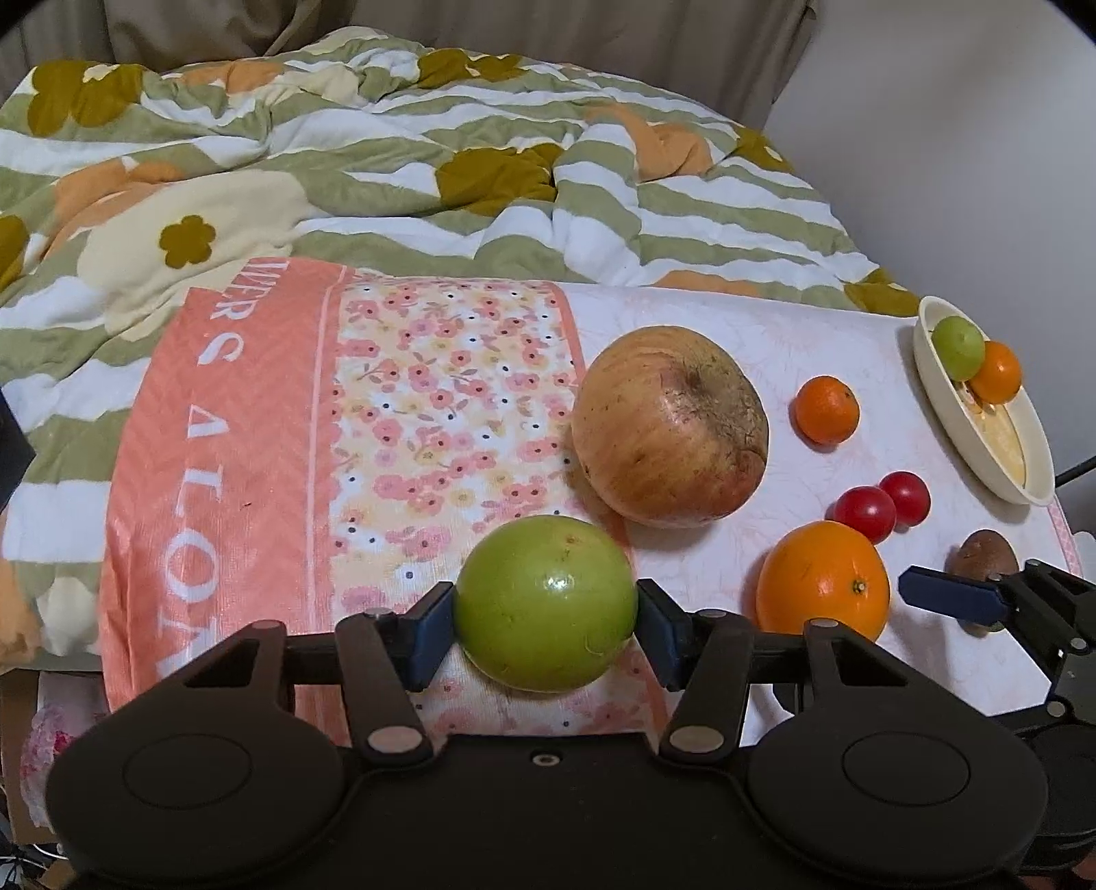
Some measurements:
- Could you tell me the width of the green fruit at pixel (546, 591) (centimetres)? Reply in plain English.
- Close to 4.8 centimeters.
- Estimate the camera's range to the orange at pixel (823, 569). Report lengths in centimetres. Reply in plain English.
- About 16.0 centimeters from the camera.
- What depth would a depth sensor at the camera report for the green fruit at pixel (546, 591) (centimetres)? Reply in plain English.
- Looks like 12.3 centimeters.
